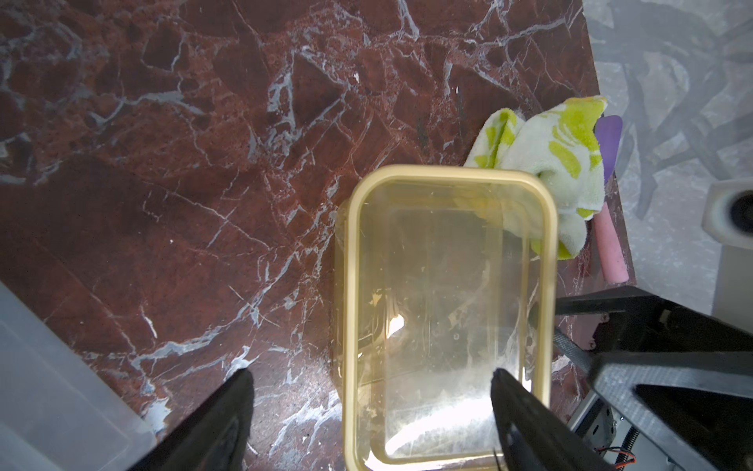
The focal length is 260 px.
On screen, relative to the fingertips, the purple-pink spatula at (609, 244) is higher.
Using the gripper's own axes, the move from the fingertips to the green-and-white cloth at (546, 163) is 13.4 centimetres right, 4.1 centimetres up and 14.4 centimetres forward.
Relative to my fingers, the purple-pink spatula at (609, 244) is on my right.
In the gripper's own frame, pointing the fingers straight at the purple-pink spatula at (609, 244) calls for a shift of 30.4 centimetres right and 7.7 centimetres down.
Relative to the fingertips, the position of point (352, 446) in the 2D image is lower.
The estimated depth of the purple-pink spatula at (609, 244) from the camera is 34.0 centimetres.
